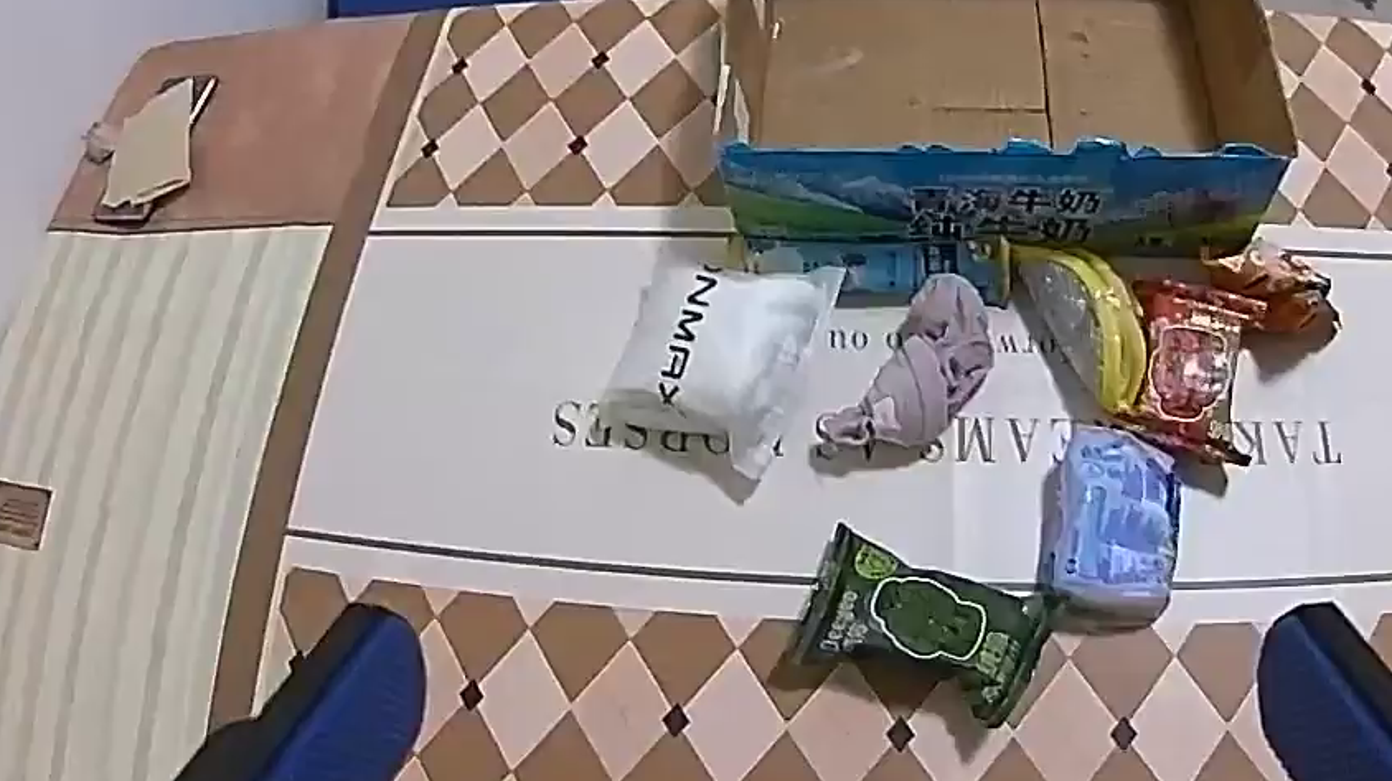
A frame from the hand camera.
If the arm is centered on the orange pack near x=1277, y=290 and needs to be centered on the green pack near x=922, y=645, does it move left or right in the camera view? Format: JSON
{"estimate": "left"}
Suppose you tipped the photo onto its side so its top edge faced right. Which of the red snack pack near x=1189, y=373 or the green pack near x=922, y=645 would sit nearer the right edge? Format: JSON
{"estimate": "the red snack pack"}
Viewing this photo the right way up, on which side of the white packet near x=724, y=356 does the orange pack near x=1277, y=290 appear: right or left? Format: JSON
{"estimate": "right"}
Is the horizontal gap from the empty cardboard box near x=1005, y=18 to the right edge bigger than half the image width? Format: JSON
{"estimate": "no"}
